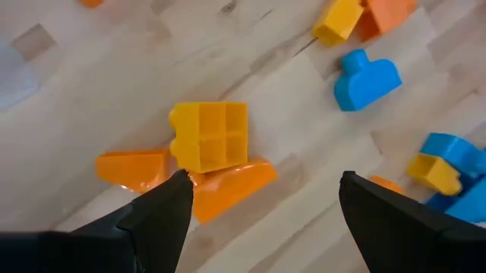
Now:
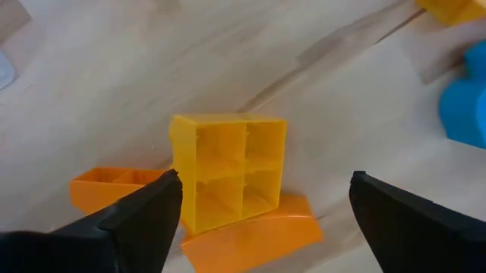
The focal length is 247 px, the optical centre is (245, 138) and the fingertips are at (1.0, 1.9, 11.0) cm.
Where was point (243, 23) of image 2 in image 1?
[213, 46]
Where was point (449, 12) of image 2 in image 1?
[330, 38]
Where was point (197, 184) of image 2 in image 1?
[199, 142]
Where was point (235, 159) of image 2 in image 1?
[220, 127]
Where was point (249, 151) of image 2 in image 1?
[227, 121]
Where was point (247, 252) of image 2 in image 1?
[230, 193]
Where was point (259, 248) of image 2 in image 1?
[237, 189]
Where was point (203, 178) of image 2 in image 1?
[202, 138]
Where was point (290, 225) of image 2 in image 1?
[256, 169]
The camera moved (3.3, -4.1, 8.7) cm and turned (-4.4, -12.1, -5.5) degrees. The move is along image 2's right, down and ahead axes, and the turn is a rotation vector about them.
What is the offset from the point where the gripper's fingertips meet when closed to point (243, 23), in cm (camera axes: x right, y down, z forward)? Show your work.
Match in image 1: (213, 46)
Lens distortion: small
With the camera's turn undone = (213, 46) rotated by (4.4, 12.1, 5.5) degrees = (275, 24)
Disparity in x = 275 - 243 = 32 px
Pixels from centre = 275 - 245 = 30 px
Depth = (focal length * move right - pixels from centre * move ahead) / disparity = (247 * 3.3 - 30 * 8.7) / 32 = (815.1 - 261) / 32 = 554.1 / 32 = 17.3 cm
Right of the camera: about -0.1 cm
Down from the camera: about -8.2 cm
From the fingertips = (right, down, depth) - fingertips = (-0.1, -8.2, 17.3) - (1.0, 1.9, 11.0) = (-1.1, -10.1, 6.3) cm
Between the fingers? no
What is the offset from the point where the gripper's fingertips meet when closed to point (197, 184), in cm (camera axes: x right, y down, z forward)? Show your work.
Match in image 1: (199, 142)
Lens distortion: small
With the camera's turn undone = (199, 142) rotated by (4.4, 12.1, 5.5) degrees = (252, 121)
Disparity in y = 121 - 184 = -63 px
Pixels from centre = 121 - 138 = -17 px
Depth = (focal length * move down - pixels from centre * move ahead) / disparity = (247 * (-4.1) - (-17) * 8.7) / (-63) = (-1012.7 - (-147.9)) / (-63) = -864.8 / (-63) = 13.7 cm
Right of the camera = (x - centre x) * depth / focal length = (197 - 245) * 13.7 / 247 = -2.7 cm
Down from the camera = (y - centre y) * depth / focal length = (184 - 138) * 13.7 / 247 = 2.6 cm
From the fingertips = (right, down, depth) - fingertips = (-2.7, 2.6, 13.7) - (1.0, 1.9, 11.0) = (-3.7, 0.7, 2.7) cm
Between the fingers? no
